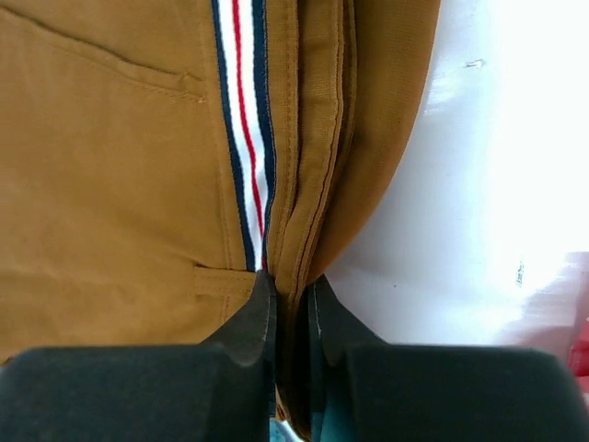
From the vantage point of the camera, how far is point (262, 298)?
110 mm

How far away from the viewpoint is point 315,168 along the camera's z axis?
4.46 inches

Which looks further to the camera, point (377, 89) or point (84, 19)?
point (84, 19)

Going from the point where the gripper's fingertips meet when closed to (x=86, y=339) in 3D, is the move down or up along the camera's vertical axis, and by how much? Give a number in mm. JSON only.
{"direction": "down", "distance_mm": 48}

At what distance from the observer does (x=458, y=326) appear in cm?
14.5

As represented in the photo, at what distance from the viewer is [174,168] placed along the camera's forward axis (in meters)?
0.150

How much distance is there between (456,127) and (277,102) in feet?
0.201

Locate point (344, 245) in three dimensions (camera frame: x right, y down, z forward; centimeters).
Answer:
(1.5, 0.7, 12.6)

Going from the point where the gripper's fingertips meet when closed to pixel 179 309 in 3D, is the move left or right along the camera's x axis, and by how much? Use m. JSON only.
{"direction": "left", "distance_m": 0.056}

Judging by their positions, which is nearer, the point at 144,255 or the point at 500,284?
the point at 500,284

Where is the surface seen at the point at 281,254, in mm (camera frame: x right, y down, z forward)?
(-6, 9, 117)

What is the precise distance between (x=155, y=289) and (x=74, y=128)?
8.5cm

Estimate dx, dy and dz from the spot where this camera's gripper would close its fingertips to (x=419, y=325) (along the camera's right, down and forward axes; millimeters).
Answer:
(53, 21, 4)

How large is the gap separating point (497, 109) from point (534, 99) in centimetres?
1.0

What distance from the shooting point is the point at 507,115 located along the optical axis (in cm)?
11.6

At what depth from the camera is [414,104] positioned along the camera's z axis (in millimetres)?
110

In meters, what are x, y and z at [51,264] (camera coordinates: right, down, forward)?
(-0.144, 0.023, 0.206)

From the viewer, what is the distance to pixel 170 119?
144mm

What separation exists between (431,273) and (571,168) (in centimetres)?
5.9

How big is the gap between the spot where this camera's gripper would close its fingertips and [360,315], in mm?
38

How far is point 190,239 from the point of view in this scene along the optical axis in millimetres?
160

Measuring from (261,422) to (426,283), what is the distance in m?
0.096

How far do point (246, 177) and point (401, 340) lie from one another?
0.097 metres

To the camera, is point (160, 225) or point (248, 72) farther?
point (160, 225)

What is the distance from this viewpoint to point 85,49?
0.148m
